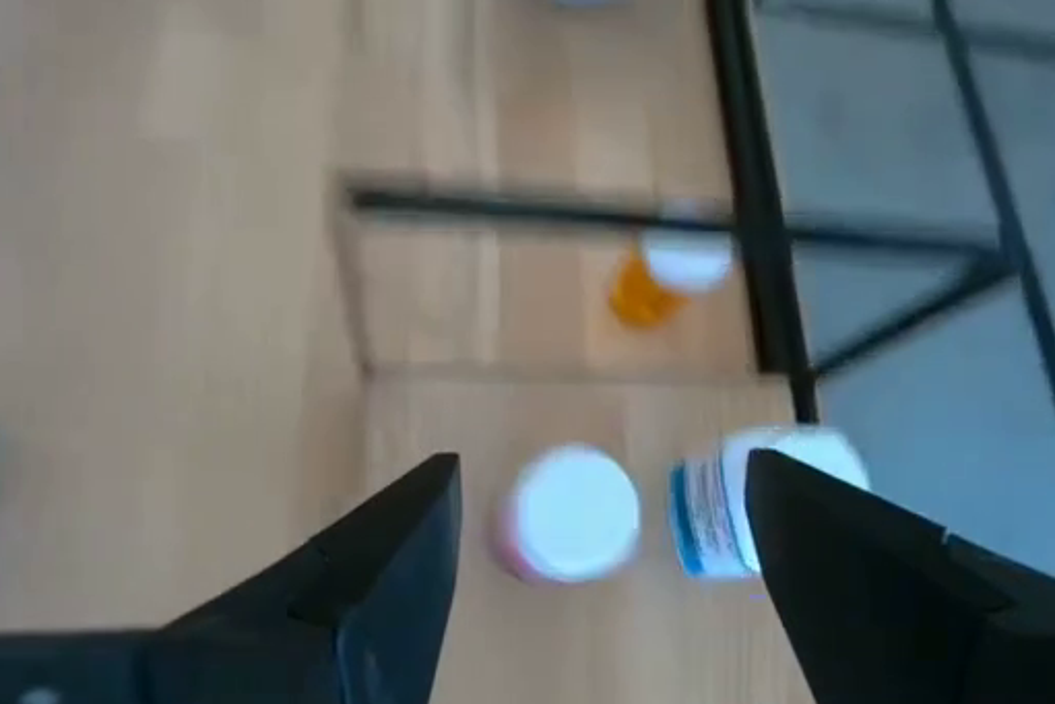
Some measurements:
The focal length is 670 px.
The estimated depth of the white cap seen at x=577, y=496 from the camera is 194 mm.
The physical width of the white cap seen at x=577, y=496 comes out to 36 mm.
